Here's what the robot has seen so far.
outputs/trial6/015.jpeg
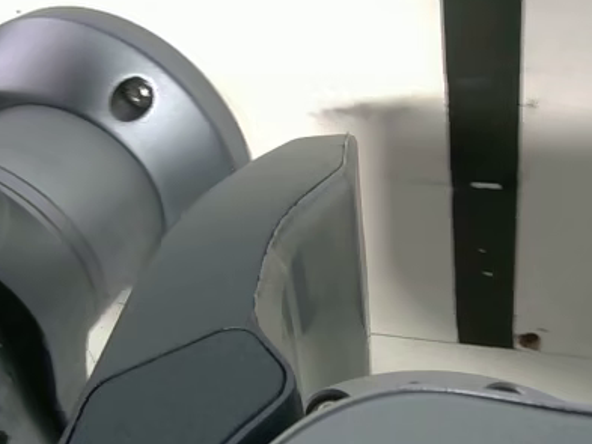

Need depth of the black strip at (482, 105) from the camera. 15.6 centimetres.
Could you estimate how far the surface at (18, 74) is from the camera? 17.4 centimetres.
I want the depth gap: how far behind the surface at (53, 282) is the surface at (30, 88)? 2.6 centimetres.
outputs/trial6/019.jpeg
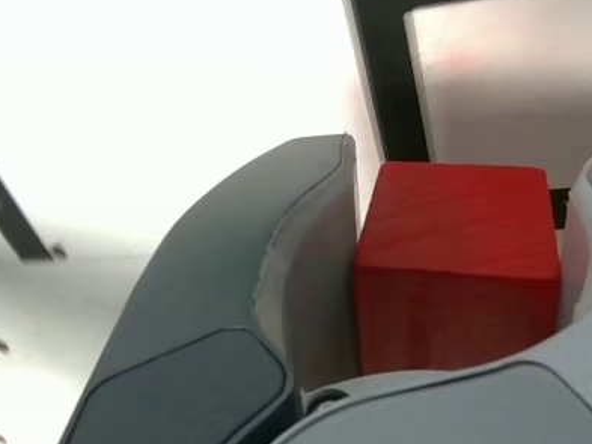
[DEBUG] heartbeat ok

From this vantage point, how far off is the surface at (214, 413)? 6.8 centimetres.
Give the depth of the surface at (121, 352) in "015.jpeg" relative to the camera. 7.7 centimetres.
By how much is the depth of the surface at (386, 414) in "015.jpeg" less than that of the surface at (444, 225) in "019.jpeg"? 5.9 centimetres.
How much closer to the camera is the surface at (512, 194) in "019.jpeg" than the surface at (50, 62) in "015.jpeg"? 4.9 centimetres.
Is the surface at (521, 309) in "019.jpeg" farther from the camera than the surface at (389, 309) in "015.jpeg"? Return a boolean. False
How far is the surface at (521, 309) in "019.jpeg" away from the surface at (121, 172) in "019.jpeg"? 18.4 centimetres.
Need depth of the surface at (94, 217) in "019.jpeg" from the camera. 26.8 centimetres.
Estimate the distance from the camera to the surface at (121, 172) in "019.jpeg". 24.8 centimetres.
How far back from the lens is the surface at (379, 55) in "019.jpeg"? 18.6 centimetres.
